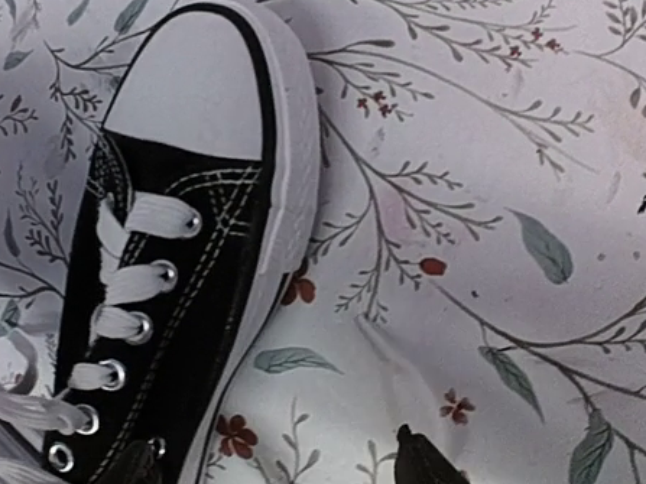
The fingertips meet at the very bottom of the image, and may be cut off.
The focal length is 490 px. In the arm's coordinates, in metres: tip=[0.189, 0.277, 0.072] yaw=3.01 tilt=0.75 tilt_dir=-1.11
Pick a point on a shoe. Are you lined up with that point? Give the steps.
Shoe: at (194, 226)
Spot straight below the gripper: (368, 399)
Offset right in the image: about -0.036 m
Offset up in the image: about 0.055 m
Image right, in the arm's axes = (cos(yaw), sin(yaw)) = (cos(3.01), sin(3.01)) = (-0.991, 0.131)
Image up, in the arm's axes = (-sin(yaw), cos(yaw)) = (-0.131, -0.991)
Move = offset right * image right + offset up * image up = -0.036 * (-0.991, 0.131) + 0.055 * (-0.131, -0.991) = (0.028, -0.059) m
Goal = tip + move = (0.189, 0.277) + (0.028, -0.059) = (0.217, 0.218) m
Distance to move = sqrt(0.028^2 + (-0.059)^2) = 0.065 m
Lined up (within 0.02 m)? 0.065 >= 0.02, so no
